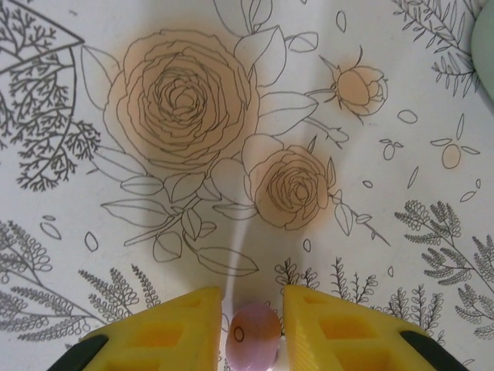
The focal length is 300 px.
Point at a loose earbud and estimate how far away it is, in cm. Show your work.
Position in the image: (253, 334)
Endpoints: (228, 336), (280, 336)
Size in pixels = 280 - 228 = 52 px
True size: about 1.6 cm
Depth = focal length * true size / size in pixels = 300 * 1.6 / 52 = 9.2 cm
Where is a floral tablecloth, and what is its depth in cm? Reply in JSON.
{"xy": [177, 100], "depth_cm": 8.3}
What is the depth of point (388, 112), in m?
0.10
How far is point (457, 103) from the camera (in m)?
0.11
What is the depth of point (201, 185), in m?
0.09
